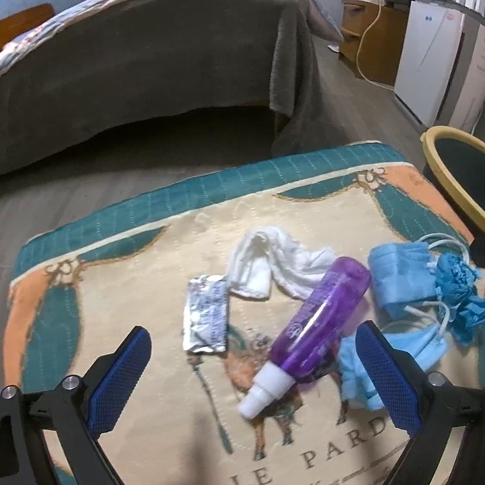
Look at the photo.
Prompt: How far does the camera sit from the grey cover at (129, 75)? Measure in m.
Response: ~0.461 metres.

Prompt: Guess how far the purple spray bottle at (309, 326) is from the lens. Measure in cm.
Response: ~15.1 centimetres.

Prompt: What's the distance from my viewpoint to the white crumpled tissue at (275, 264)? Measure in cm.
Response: ~19.4 centimetres.

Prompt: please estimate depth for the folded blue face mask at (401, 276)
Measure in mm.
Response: ~157 millimetres.

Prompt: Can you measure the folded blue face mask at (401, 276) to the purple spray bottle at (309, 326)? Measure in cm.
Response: ~7.4 centimetres.

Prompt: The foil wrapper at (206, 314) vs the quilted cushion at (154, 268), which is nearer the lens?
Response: The foil wrapper.

